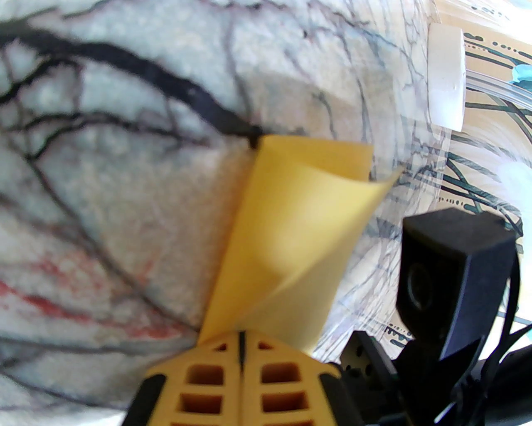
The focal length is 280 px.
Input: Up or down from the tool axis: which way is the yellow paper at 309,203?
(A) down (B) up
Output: B
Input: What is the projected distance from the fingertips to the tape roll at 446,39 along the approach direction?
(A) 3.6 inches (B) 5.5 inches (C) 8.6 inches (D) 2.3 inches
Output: B
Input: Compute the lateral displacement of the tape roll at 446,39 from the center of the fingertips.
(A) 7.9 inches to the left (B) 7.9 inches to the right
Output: B
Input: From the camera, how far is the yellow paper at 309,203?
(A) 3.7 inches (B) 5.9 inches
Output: A
